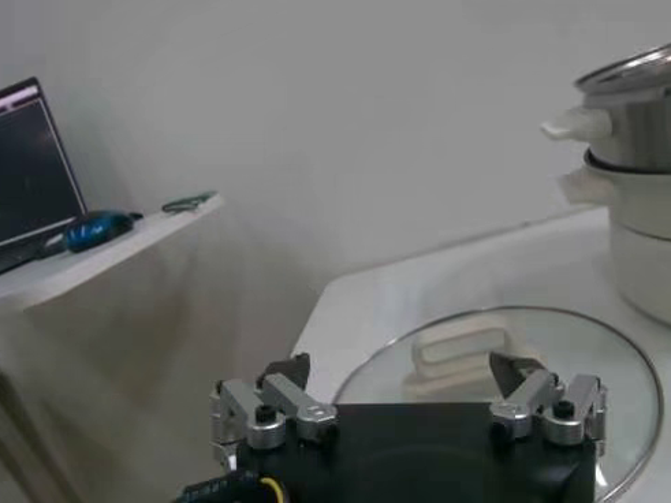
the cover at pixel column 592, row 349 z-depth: 37.9cm.
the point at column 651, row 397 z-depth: 30.9cm.
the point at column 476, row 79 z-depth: 65.8cm.
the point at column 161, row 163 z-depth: 82.2cm.
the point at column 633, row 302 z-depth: 40.5cm.
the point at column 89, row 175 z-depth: 86.4cm.
